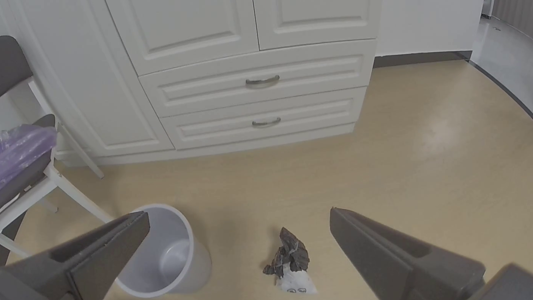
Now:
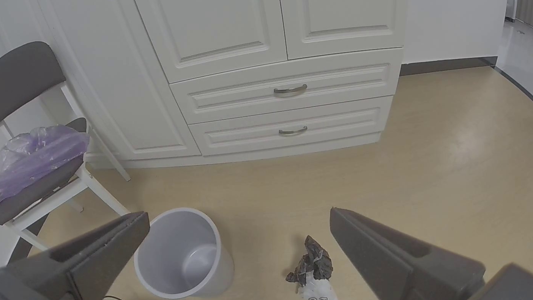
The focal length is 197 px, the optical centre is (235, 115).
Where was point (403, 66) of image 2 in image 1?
[377, 58]
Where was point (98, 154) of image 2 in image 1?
[69, 152]
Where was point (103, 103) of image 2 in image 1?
[72, 98]
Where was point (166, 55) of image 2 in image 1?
[134, 46]
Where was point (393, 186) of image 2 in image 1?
[368, 176]
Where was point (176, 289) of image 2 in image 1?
[154, 287]
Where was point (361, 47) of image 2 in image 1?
[334, 38]
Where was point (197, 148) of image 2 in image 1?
[170, 142]
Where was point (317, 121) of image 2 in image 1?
[290, 113]
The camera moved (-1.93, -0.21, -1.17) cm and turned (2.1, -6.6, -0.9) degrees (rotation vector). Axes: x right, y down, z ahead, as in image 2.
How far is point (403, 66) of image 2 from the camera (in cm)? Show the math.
Same point in image 1: (377, 58)
Lens distortion: too large to triangulate
Estimated depth ≈ 105.3 cm
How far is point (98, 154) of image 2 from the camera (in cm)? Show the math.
Same point in image 1: (69, 152)
Lens distortion: too large to triangulate
Estimated depth ≈ 94.9 cm
